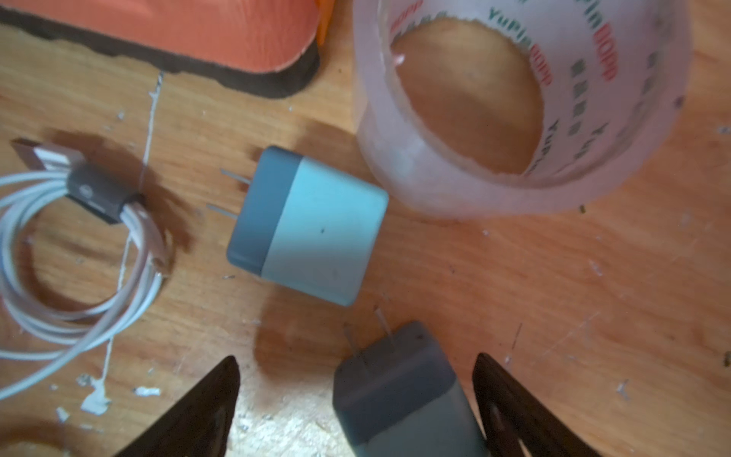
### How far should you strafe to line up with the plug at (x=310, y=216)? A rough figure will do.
16 mm left

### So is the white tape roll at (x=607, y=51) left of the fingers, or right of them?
right

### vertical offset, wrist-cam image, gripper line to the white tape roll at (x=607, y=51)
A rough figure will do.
97 mm up

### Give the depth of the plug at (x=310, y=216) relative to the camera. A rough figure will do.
86 mm

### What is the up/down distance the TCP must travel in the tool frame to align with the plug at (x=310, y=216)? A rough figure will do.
51 mm up

